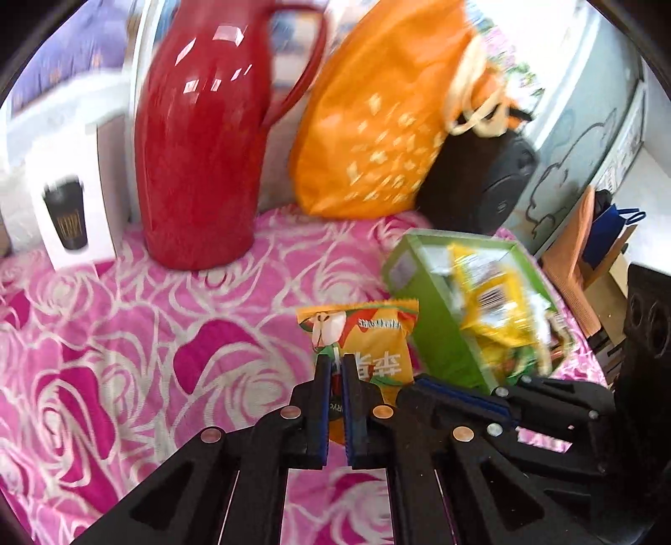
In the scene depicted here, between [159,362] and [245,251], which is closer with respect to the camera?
[159,362]

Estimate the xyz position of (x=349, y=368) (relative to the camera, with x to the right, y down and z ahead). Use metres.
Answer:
(0.006, 0.033, 0.111)

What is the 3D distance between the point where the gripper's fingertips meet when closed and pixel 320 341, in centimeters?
1.9

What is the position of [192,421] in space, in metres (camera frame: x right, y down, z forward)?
(-0.101, 0.089, 0.145)

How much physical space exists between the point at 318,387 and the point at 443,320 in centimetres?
16.0

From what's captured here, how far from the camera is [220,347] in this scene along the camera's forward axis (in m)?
0.187

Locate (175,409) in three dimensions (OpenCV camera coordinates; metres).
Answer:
(-0.114, 0.081, 0.144)

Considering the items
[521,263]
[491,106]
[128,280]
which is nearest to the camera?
[128,280]

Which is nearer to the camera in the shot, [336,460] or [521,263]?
[336,460]

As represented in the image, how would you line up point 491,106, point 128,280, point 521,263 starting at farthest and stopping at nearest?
point 521,263, point 491,106, point 128,280

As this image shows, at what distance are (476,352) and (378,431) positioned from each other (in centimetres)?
15.1

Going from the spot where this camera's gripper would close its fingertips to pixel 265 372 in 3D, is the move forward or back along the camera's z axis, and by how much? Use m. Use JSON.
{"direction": "forward", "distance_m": 0.058}

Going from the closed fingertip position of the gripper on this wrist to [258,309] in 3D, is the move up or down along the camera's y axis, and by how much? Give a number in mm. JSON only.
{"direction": "up", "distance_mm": 22}

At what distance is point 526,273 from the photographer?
358 millimetres

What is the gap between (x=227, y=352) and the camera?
187 millimetres

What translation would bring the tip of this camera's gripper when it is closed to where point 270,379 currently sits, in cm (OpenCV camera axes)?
(-5.0, 3.1, 5.6)

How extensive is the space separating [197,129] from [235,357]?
0.601 ft

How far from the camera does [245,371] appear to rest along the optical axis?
183mm

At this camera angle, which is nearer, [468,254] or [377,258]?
[468,254]

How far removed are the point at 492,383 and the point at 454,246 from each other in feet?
0.441

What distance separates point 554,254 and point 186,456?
1299mm

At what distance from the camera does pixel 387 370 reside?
0.130 metres

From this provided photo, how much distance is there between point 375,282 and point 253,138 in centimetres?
19.8

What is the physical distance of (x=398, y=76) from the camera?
0.186 metres

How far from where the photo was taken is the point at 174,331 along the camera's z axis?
17.9 centimetres

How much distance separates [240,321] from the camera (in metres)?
0.208

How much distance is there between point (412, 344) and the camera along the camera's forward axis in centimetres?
25.8
